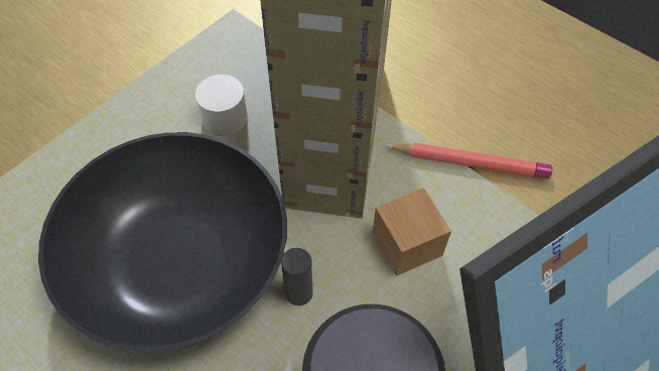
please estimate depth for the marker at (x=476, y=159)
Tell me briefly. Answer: The depth is 19.1 in.
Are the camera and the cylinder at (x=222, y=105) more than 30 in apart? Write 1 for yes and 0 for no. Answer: 0
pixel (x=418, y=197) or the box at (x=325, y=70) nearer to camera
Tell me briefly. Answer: I'd say the box at (x=325, y=70).
